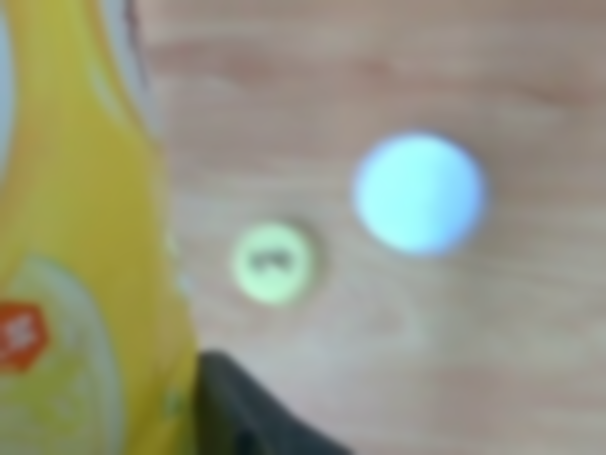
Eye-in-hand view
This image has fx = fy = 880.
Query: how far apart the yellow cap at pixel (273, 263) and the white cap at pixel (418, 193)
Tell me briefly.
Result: Estimated: 2.3 in.
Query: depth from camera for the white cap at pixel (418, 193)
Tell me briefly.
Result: Around 12.2 in.
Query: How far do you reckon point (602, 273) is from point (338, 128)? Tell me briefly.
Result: About 3.8 in, straight-line.
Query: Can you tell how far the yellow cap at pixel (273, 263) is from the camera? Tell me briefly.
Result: Estimated at 13.1 in.
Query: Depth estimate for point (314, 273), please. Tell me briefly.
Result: 13.0 in or so.
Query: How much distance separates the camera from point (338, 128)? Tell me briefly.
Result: 13.1 in from the camera.
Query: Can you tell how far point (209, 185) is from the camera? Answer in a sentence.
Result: That's 13.6 in.
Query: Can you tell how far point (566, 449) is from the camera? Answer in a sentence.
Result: Its depth is about 11.9 in.
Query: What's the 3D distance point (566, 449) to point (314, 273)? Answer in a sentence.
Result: It comes to 3.9 in.
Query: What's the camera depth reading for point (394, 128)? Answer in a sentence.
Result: I'd say 12.8 in.
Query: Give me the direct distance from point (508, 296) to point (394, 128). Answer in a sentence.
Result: I'd say 2.7 in.
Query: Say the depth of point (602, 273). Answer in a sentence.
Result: It's 12.0 in away.
